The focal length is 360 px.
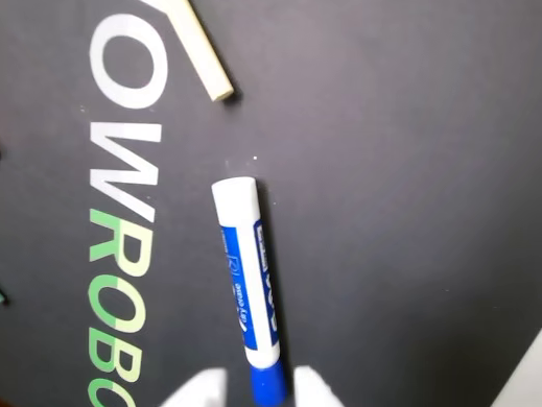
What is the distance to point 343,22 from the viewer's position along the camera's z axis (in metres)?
0.131

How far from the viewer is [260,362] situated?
0.169 m

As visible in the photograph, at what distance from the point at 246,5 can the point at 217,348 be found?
16.4cm

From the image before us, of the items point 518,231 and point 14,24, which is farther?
point 14,24

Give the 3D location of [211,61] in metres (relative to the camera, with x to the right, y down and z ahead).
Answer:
(-0.023, -0.054, 0.140)

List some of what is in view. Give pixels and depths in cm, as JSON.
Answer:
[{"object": "dark mat", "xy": [410, 169], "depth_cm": 13.9}, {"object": "blue marker", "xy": [245, 279], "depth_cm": 15.6}]

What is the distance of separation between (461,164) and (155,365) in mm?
194

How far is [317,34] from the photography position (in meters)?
0.135

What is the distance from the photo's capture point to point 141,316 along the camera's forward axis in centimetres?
20.3

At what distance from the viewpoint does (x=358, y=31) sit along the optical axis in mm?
131

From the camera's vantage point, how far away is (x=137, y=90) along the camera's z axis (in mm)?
162

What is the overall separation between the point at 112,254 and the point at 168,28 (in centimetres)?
11.7

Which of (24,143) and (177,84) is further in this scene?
(24,143)

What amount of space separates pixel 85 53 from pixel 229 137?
0.246 ft

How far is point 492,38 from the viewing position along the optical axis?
4.74 inches

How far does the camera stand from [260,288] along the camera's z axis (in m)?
0.158

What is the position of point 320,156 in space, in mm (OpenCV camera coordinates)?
(20, -19, 148)

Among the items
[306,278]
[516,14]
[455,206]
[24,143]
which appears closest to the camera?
[516,14]
